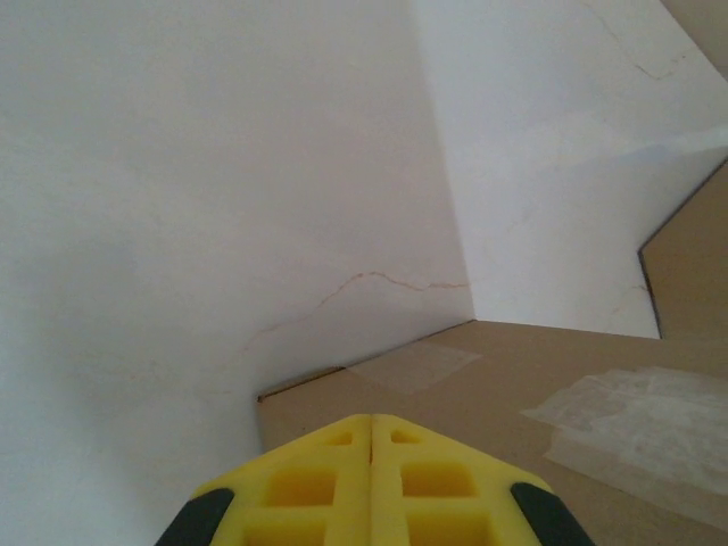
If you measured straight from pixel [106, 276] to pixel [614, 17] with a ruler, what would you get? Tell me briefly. Roughly 37.7cm.
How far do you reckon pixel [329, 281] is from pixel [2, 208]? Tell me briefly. Around 12.2cm, point to point.
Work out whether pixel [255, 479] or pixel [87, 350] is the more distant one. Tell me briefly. Pixel [87, 350] is deeper.
